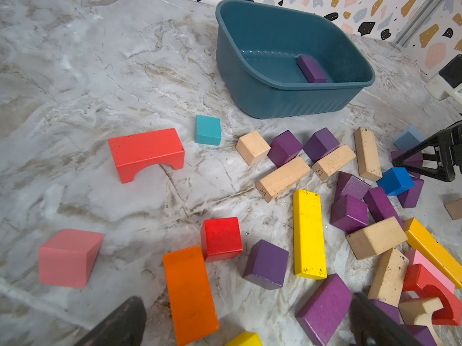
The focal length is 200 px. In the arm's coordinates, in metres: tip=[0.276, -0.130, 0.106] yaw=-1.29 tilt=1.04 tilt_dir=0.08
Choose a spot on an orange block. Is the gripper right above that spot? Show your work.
Orange block: pixel (195, 319)
Where the gripper would land: (213, 309)
Gap right in the image: about -0.017 m
Gap up in the image: about -0.006 m
Image right, in the arm's axes = (cos(yaw), sin(yaw)) = (cos(-1.29), sin(-1.29)) = (0.277, -0.961)
Image up, in the arm's axes = (-sin(yaw), cos(yaw)) = (0.961, 0.277)
Move = gap right * image right + gap up * image up = -0.017 * (0.277, -0.961) + (-0.006) * (0.961, 0.277) = (-0.010, 0.015) m
New position = tip + move = (0.276, -0.130) + (-0.010, 0.015) = (0.266, -0.115) m
Distance to move = sqrt((-0.010)^2 + 0.015^2) = 0.018 m
Lined up (within 0.02 m)? 0.018 < 0.02, so yes
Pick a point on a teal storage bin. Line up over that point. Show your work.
Teal storage bin: pixel (265, 34)
Where the gripper would land: (213, 309)
Gap right in the image: about 0.050 m
Gap up in the image: about 0.373 m
Image right, in the arm's axes = (cos(yaw), sin(yaw)) = (cos(-1.29), sin(-1.29)) = (0.277, -0.961)
Image up, in the arm's axes = (-sin(yaw), cos(yaw)) = (0.961, 0.277)
Move = gap right * image right + gap up * image up = 0.050 * (0.277, -0.961) + 0.373 * (0.961, 0.277) = (0.372, 0.055) m
New position = tip + move = (0.276, -0.130) + (0.372, 0.055) = (0.648, -0.075) m
Distance to move = sqrt(0.372^2 + 0.055^2) = 0.376 m
Lined up to begin with (within 0.02 m)? 0.376 >= 0.02, so no
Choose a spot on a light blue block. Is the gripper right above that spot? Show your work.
Light blue block: pixel (207, 123)
Where the gripper would land: (213, 309)
Gap right in the image: about -0.026 m
Gap up in the image: about 0.174 m
Image right, in the arm's axes = (cos(yaw), sin(yaw)) = (cos(-1.29), sin(-1.29)) = (0.277, -0.961)
Image up, in the arm's axes = (-sin(yaw), cos(yaw)) = (0.961, 0.277)
Move = gap right * image right + gap up * image up = -0.026 * (0.277, -0.961) + 0.174 * (0.961, 0.277) = (0.160, 0.073) m
New position = tip + move = (0.276, -0.130) + (0.160, 0.073) = (0.436, -0.057) m
Distance to move = sqrt(0.160^2 + 0.073^2) = 0.176 m
Lined up (within 0.02 m)? 0.176 >= 0.02, so no
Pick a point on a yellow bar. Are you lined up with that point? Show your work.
Yellow bar: pixel (422, 241)
Where the gripper would land: (213, 309)
Gap right in the image: about 0.261 m
Gap up in the image: about 0.072 m
Image right, in the arm's axes = (cos(yaw), sin(yaw)) = (cos(-1.29), sin(-1.29)) = (0.277, -0.961)
Image up, in the arm's axes = (-sin(yaw), cos(yaw)) = (0.961, 0.277)
Move = gap right * image right + gap up * image up = 0.261 * (0.277, -0.961) + 0.072 * (0.961, 0.277) = (0.141, -0.231) m
New position = tip + move = (0.276, -0.130) + (0.141, -0.231) = (0.417, -0.361) m
Distance to move = sqrt(0.141^2 + (-0.231)^2) = 0.271 m
Lined up (within 0.02 m)? 0.271 >= 0.02, so no
